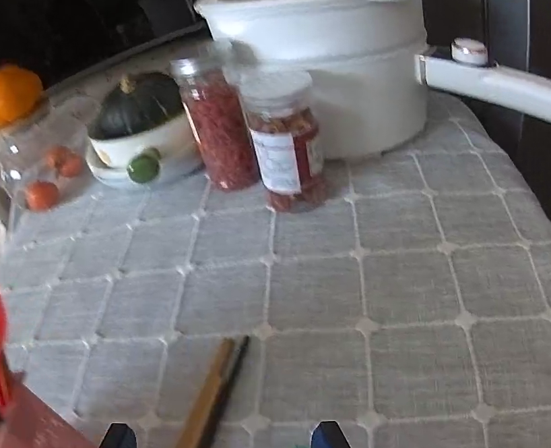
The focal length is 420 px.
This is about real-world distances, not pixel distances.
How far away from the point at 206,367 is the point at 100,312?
120 millimetres

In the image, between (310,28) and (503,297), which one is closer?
(503,297)

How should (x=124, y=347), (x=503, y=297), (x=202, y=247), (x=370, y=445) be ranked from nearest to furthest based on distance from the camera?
(x=370, y=445), (x=503, y=297), (x=124, y=347), (x=202, y=247)

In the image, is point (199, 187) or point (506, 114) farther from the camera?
point (506, 114)

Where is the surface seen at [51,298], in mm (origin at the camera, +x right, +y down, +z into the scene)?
(-214, 64, 353)

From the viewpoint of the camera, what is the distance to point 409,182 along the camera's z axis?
15.07 inches

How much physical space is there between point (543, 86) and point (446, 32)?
0.249 meters

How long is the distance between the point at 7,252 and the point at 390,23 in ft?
1.581

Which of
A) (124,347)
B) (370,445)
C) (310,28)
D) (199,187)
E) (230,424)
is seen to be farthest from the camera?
(199,187)

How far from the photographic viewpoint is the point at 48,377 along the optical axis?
0.929 ft

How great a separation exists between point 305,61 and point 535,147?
365 millimetres

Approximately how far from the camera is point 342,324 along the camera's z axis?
28.1 centimetres

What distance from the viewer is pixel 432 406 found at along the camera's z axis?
222 millimetres

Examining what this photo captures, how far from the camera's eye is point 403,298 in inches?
11.31

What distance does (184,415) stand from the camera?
0.244 meters

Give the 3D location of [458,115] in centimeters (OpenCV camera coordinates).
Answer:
(22.2, -14.2, 46.5)

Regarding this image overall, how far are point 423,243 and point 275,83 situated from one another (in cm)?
17.2

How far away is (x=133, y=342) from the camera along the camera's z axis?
29.7 centimetres

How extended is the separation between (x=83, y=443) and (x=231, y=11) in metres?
0.357

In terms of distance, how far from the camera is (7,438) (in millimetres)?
148

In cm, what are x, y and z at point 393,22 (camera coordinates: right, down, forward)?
(10.5, -18.2, 32.6)

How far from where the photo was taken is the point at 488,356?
239 millimetres
